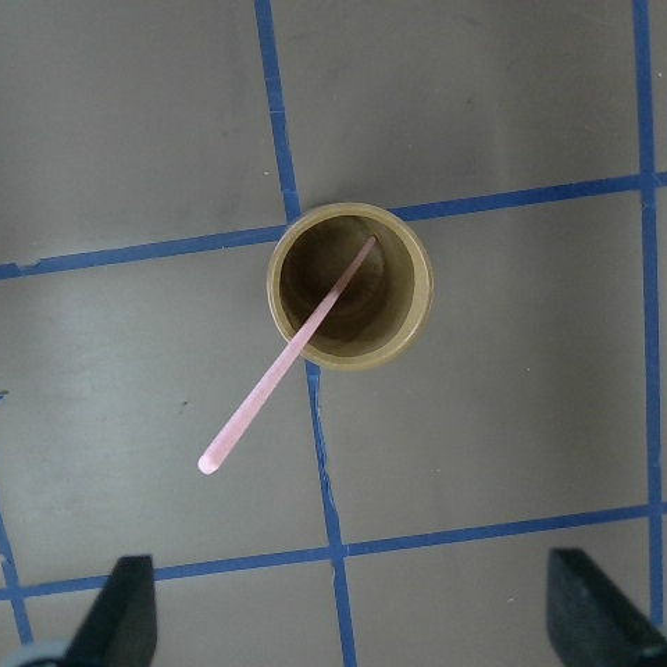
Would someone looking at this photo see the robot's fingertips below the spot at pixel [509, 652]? no
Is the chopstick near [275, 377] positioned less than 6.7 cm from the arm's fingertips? no
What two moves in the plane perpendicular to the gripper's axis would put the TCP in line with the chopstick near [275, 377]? left: 2.3 cm, up: 2.7 cm
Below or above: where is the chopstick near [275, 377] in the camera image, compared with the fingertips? above
